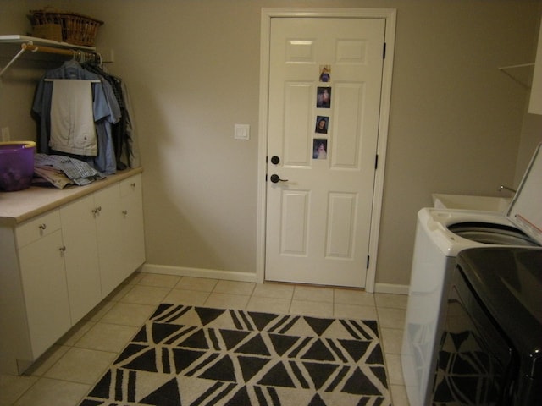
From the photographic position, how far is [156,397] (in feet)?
7.09

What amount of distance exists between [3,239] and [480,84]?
2976 millimetres

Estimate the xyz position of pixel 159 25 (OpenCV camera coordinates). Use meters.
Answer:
(-0.80, -1.28, 3.07)

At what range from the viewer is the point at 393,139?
3.03 m

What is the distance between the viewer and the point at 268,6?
9.57 ft

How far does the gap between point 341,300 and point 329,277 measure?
24 centimetres

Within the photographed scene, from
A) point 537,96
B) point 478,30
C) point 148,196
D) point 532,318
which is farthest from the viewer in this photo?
point 148,196

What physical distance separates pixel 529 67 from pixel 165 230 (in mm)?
2874

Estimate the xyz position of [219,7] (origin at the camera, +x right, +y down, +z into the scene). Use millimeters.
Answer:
(-359, -1373, 2979)

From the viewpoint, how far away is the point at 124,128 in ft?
10.3

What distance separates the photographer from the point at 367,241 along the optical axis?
3244 mm

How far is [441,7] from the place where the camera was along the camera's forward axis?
2.77 m

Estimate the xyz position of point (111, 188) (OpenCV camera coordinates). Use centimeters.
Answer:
(-110, -10, 293)

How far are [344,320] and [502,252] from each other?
1.58 metres

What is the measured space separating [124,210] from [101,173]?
0.35 meters

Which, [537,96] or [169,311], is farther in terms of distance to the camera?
[169,311]

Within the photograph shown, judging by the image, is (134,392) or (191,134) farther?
(191,134)

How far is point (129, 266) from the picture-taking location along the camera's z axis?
3.29 meters

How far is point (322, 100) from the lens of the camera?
303cm

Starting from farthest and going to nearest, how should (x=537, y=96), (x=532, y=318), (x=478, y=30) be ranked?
(x=478, y=30) > (x=537, y=96) > (x=532, y=318)

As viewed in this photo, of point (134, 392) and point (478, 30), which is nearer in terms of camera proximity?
point (134, 392)

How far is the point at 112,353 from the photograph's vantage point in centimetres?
251

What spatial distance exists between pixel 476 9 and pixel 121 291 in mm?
3172
